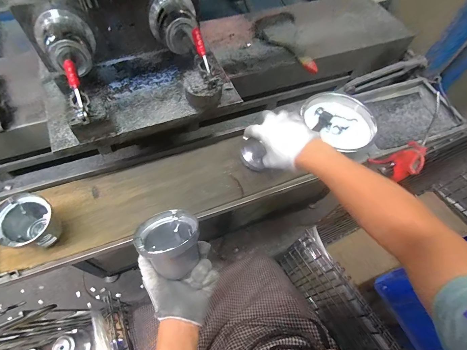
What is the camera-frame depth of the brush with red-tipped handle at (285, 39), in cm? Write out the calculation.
Edges: (252, 26), (318, 69)
Physical span across the line of sight ≈ 20.0 cm
Apparent span = sqrt((318 - 252)^2 + (69 - 26)^2) = 79 px
Focal length ≈ 240 px
Distance from the camera = focal length * physical span / apparent span = 240 * 20.0 / 79 = 60.8 cm
